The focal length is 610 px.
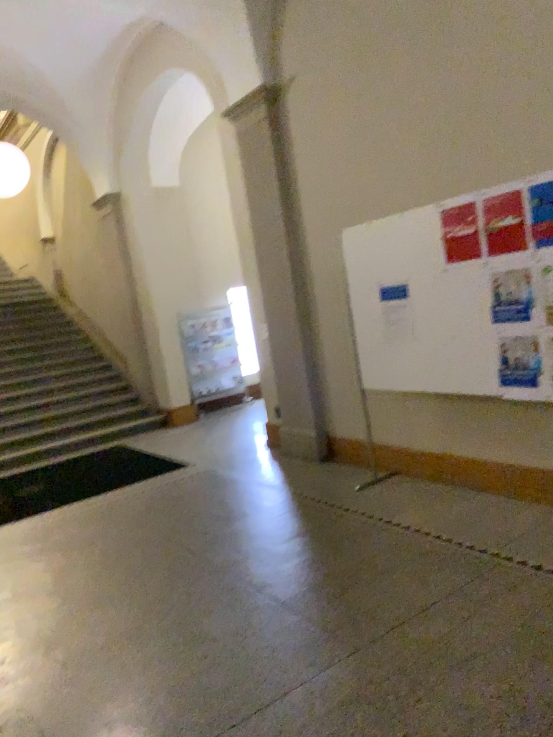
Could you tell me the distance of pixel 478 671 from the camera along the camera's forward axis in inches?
89.6

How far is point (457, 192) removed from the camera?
3963 mm

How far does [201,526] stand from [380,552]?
53.2 inches

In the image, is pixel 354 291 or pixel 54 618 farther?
pixel 354 291

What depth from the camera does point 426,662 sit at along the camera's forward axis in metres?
2.37

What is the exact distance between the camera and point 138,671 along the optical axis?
8.57ft

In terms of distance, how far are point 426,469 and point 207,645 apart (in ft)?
7.75

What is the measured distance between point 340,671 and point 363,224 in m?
3.04

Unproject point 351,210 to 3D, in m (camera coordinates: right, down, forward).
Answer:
(0.60, -1.19, 4.82)

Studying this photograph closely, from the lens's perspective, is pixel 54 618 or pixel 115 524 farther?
pixel 115 524

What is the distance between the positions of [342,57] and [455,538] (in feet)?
11.4

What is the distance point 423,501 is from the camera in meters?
4.05

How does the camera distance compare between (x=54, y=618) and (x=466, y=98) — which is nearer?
(x=54, y=618)

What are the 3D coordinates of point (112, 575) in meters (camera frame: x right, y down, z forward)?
(-0.96, 1.27, 3.59)

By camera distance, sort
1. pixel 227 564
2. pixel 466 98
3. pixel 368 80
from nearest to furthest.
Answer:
pixel 227 564 < pixel 466 98 < pixel 368 80

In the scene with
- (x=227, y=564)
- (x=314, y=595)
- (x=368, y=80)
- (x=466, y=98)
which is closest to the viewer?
(x=314, y=595)

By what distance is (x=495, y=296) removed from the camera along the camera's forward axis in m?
3.56

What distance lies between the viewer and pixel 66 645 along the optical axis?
2.90 m

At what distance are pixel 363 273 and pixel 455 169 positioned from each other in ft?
3.12

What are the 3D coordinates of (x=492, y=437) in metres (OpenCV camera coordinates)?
(1.45, 0.52, 4.09)

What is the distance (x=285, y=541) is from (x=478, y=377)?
1.56 m

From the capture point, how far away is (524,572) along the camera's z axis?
292cm

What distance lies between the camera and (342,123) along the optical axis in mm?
4684
